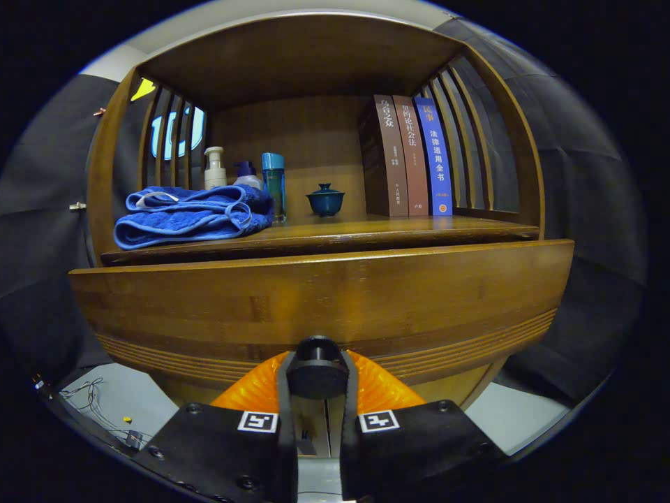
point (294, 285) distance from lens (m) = 0.14
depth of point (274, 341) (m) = 0.14
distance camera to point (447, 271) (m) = 0.14
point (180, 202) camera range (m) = 0.21
